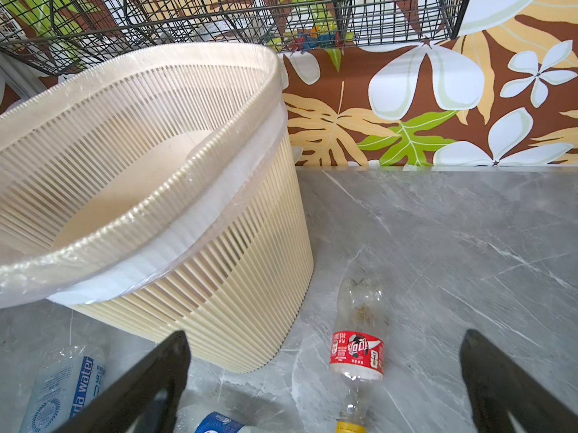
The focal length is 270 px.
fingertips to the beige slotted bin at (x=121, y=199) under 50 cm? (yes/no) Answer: yes
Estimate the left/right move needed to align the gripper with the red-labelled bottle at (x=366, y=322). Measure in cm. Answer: It's 6.4 cm to the right.
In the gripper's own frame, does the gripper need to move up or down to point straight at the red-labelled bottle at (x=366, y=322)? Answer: The gripper should go down.
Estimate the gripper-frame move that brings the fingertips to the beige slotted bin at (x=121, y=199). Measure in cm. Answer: The gripper should go 24.8 cm to the left, 7.2 cm down and 23.9 cm forward.
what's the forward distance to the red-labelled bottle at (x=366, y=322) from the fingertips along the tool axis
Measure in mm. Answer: Approx. 192 mm.
